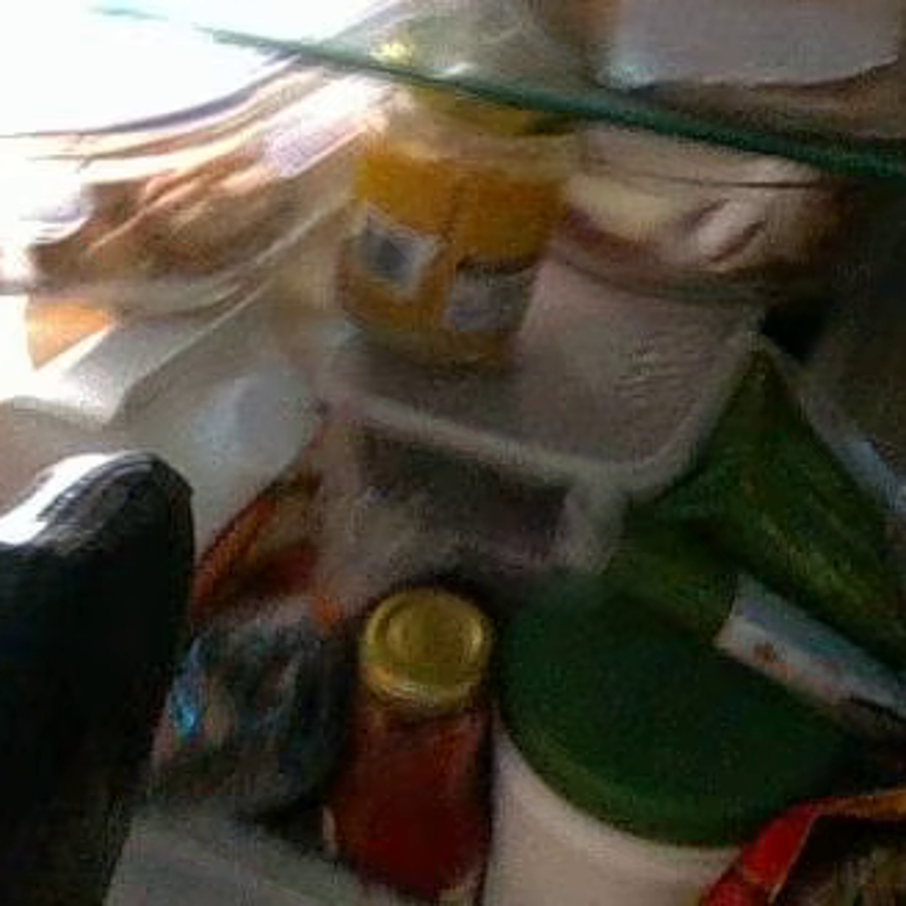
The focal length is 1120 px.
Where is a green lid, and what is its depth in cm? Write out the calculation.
Pixel: (647, 730)
Endpoints: (501, 644), (783, 807)
Span in the image = sqrt((783 - 501)^2 + (807 - 644)^2) = 326 px
Real span ≈ 8.8 cm
Depth = focal length * real span / span in the image = 1120 * 8.8 / 326 = 30.2 cm
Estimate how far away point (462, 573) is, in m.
0.333
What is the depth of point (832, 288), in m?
0.382
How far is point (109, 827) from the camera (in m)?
0.079
